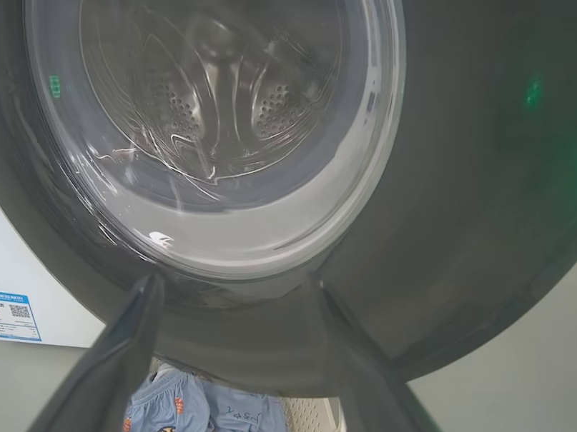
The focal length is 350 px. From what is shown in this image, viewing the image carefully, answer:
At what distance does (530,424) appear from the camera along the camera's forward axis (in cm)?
64.0

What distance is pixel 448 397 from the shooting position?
0.644 meters

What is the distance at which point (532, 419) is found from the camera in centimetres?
64.8

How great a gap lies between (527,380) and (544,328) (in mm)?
197

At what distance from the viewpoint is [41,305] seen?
1.475ft

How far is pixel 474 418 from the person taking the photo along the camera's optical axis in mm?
620

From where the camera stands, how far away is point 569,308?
958mm

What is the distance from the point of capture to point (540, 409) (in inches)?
26.41

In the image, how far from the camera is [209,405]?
0.447 m

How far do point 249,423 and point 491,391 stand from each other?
0.481 metres

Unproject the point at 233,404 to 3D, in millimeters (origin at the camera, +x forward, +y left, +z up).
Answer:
(452, 72, -247)

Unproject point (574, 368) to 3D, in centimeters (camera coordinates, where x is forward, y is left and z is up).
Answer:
(78.1, -58.6, -31.6)

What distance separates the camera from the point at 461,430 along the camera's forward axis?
59.5cm

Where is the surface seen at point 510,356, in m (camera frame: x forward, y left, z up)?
(0.765, -0.446, -0.287)
